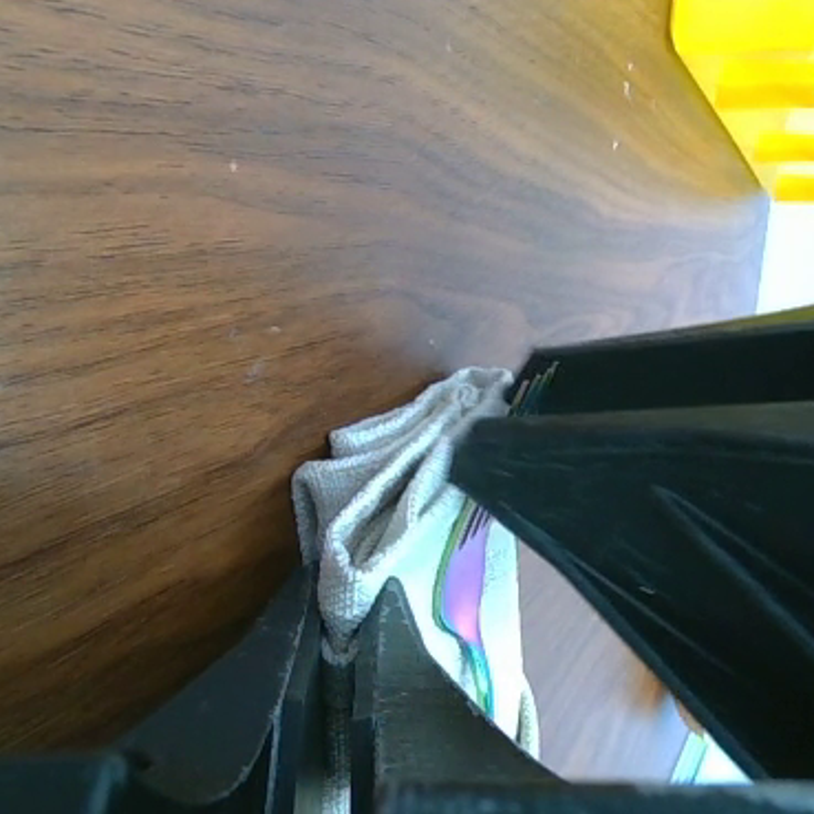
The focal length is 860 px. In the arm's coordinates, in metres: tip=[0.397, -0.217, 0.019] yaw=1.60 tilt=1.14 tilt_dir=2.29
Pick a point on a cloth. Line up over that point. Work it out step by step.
Cloth: pixel (382, 515)
Spot straight below the gripper: (302, 582)
Gap right in the picture ≈ -0.002 m
Gap up in the picture ≈ 0.016 m
Picture right, in the arm's axes = (cos(yaw), sin(yaw)) = (cos(1.60), sin(1.60)) = (-0.029, 1.000)
Picture up, in the arm's axes = (-sin(yaw), cos(yaw)) = (-1.000, -0.029)
Move = gap right × picture right + gap up × picture up = -0.002 × (-0.029, 1.000) + 0.016 × (-1.000, -0.029) = (-0.016, -0.002) m
Goal = tip + move = (0.397, -0.217) + (-0.016, -0.002) = (0.381, -0.219) m
Length of the move = √((-0.016)² + (-0.002)²) = 0.016 m
Already lined up (within 0.02 m)? 0.016 < 0.02, so yes
